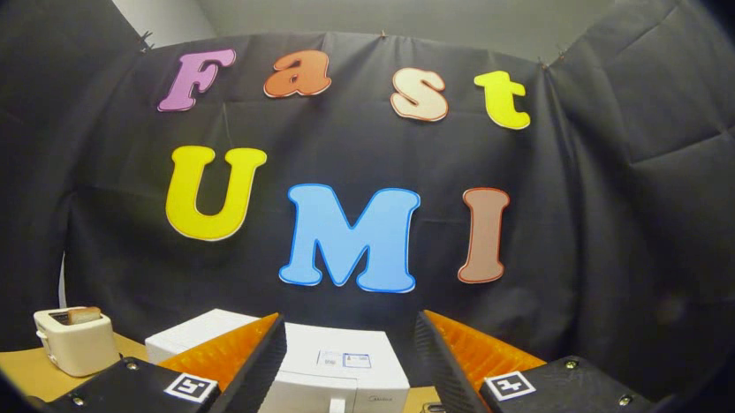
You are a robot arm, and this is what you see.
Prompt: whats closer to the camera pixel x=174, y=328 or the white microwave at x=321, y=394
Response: white microwave at x=321, y=394

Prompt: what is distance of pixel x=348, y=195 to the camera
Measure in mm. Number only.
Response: 726

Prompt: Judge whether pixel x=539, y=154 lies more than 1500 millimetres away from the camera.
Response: no

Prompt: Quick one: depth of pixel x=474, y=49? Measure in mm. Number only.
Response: 927

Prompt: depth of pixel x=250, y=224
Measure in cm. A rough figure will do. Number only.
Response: 69

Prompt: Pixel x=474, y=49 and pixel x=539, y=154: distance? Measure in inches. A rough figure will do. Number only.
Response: 22

